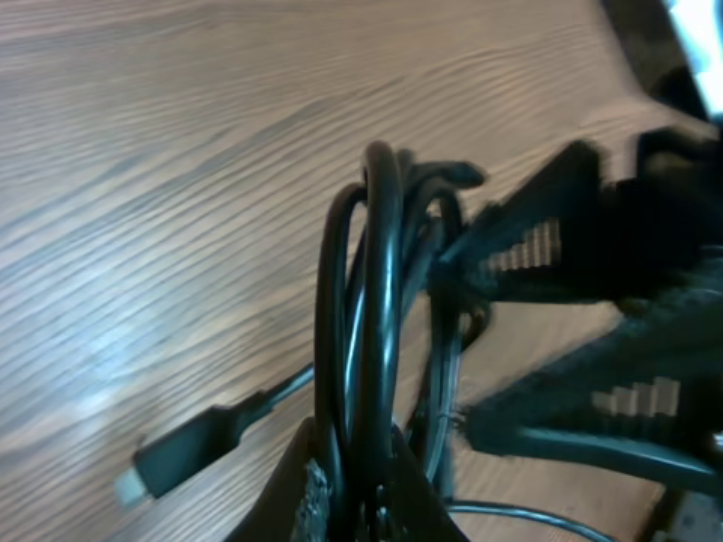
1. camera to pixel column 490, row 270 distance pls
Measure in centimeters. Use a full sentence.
The distance from the camera to pixel column 490, row 270 is 19 centimeters.
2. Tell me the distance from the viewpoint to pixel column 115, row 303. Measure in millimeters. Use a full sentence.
From where the picture was taken, pixel column 115, row 303 is about 286 millimeters away.
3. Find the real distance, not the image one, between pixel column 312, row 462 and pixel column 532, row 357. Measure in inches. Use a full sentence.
The 3D distance between pixel column 312, row 462 and pixel column 532, row 357 comes to 16 inches.
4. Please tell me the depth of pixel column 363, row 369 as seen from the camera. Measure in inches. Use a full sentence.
Pixel column 363, row 369 sits 3 inches from the camera.
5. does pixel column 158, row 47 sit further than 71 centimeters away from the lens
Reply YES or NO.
NO.
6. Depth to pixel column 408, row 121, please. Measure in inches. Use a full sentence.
Pixel column 408, row 121 has a depth from the camera of 18 inches.
